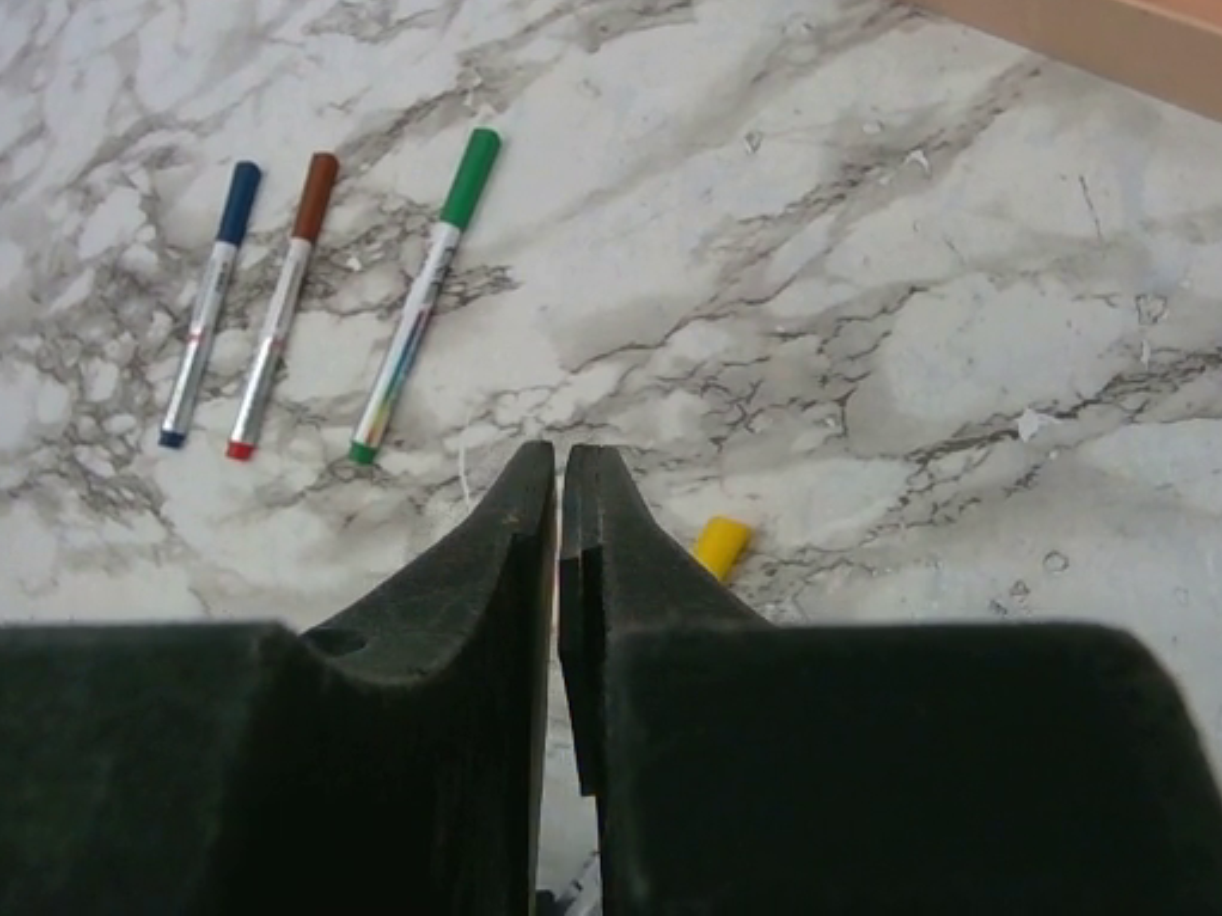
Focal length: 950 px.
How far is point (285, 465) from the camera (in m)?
0.395
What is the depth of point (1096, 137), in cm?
26.9
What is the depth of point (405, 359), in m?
0.371
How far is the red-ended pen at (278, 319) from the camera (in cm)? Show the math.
True span ≈ 14.0 cm
Endpoints: (238, 457), (327, 154)
Apparent span = √((327 - 238)² + (457 - 154)²) = 316 px
Depth = focal length × true span / apparent span = 950 × 14.0 / 316 = 42.1 cm
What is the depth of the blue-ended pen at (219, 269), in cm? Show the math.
True span ≈ 14.0 cm
Endpoints: (169, 445), (250, 162)
Apparent span = √((250 - 169)² + (445 - 162)²) = 294 px
Depth = focal length × true span / apparent span = 950 × 14.0 / 294 = 45.2 cm
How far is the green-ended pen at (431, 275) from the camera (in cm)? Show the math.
True span ≈ 14.1 cm
Endpoints: (357, 462), (489, 131)
Apparent span = √((489 - 357)² + (462 - 131)²) = 356 px
Depth = focal length × true span / apparent span = 950 × 14.1 / 356 = 37.6 cm
